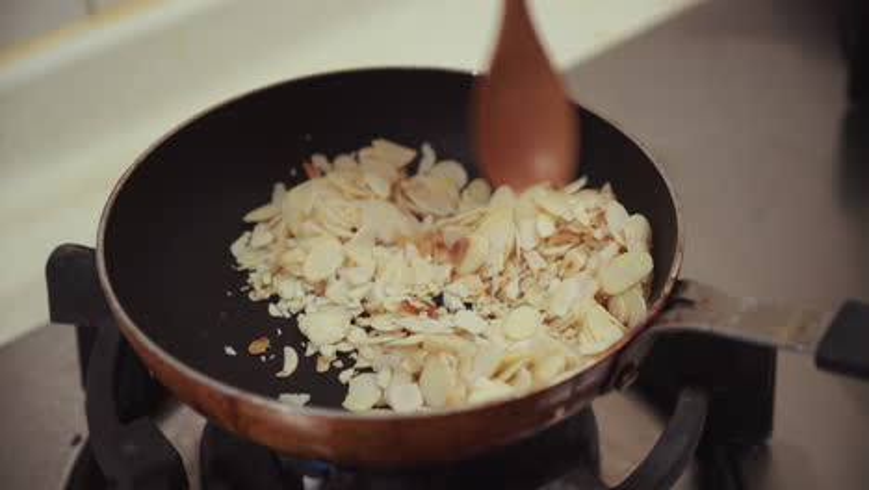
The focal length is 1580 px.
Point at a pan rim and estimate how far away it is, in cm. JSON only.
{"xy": [337, 411], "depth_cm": 48.5}
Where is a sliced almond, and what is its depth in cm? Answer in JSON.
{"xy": [437, 381], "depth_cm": 54.7}
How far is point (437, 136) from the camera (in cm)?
66.6
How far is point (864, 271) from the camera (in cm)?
66.9
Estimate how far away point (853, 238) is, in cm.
68.7
